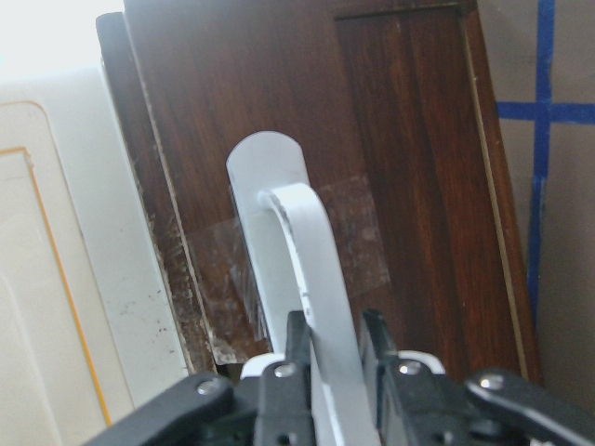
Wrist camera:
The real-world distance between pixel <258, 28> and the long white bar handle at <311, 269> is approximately 12.5 cm.
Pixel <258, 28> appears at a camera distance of 20.3 cm.
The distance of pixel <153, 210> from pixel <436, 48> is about 17.5 cm.
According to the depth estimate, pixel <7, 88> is 18.8 cm from the camera.
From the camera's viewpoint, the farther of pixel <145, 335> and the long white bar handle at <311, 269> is pixel <145, 335>.
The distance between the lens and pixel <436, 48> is 24.3 cm.
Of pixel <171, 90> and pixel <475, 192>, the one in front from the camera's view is pixel <171, 90>.
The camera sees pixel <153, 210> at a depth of 20.3 cm.
